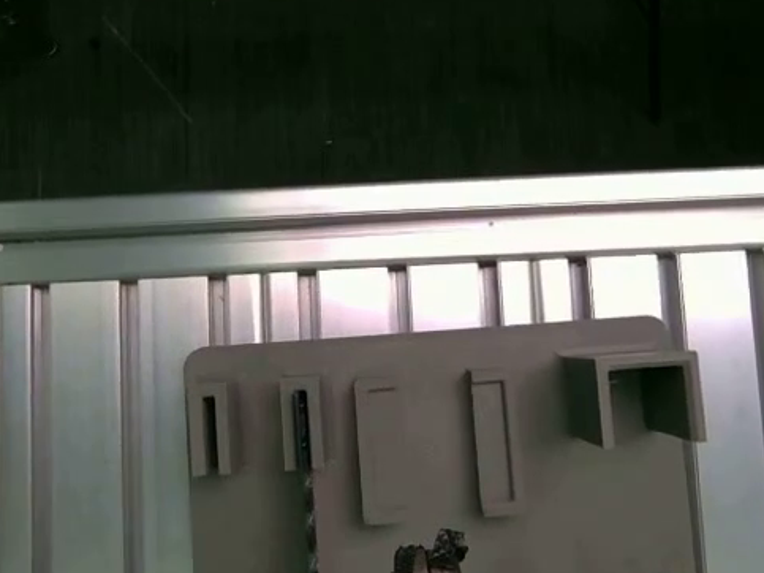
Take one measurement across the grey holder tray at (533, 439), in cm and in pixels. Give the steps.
True size ~ 21.0 cm
Edge pixels: (191, 515), (690, 488)
Apparent size = sqrt((690 - 191)**2 + (515 - 488)**2) = 500 px
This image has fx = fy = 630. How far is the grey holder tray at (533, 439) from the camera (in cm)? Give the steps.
Depth = focal length * true size / apparent size = 630 * 21.0 / 500 = 26.5 cm
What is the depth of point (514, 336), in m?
0.266
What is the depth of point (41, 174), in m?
1.059
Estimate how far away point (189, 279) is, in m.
0.274
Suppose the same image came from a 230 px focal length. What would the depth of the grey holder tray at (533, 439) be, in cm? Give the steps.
Depth = focal length * true size / apparent size = 230 * 21.0 / 500 = 9.7 cm
